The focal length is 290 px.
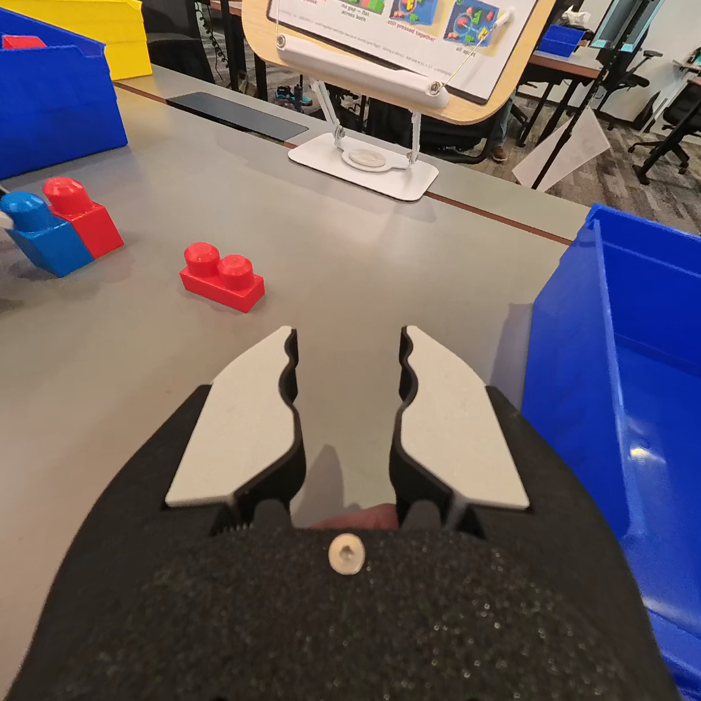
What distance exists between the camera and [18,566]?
0.141 meters

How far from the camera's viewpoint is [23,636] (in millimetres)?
127

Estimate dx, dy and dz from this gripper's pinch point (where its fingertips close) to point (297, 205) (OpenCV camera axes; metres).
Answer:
(-0.069, -0.180, 0.240)

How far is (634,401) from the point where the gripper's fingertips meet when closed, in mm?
279

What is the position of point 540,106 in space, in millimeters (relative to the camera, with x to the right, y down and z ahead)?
(2053, -2641, 3177)

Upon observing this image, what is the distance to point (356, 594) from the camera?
4.5cm

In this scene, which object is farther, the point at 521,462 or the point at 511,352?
the point at 511,352

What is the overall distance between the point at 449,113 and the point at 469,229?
13.7 centimetres

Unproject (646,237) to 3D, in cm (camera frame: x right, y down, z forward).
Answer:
(25.5, -9.7, 25.4)

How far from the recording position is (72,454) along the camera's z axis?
0.568 ft

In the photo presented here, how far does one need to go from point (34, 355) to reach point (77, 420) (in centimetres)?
6.9

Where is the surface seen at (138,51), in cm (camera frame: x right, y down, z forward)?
(-41.8, -58.9, 58.0)

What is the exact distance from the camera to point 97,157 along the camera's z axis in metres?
0.386

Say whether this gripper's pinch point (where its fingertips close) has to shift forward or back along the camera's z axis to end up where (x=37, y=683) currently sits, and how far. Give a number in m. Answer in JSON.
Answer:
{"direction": "back", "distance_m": 0.104}

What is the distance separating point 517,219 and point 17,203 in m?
0.562

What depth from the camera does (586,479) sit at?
0.123 meters

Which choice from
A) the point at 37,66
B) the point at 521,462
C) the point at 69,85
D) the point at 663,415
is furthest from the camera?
the point at 69,85

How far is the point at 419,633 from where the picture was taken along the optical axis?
41 mm

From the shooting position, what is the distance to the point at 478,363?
26.2 cm

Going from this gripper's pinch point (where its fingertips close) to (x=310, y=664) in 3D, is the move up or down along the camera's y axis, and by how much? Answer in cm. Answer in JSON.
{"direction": "down", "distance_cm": 5.1}

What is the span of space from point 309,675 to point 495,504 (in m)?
0.043

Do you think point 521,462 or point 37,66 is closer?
point 521,462

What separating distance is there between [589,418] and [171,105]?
0.786m

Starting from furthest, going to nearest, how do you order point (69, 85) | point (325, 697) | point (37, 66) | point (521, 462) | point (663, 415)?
point (69, 85), point (37, 66), point (663, 415), point (521, 462), point (325, 697)

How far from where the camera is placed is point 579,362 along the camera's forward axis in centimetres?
16.7

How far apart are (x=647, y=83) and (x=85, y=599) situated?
21.392 feet
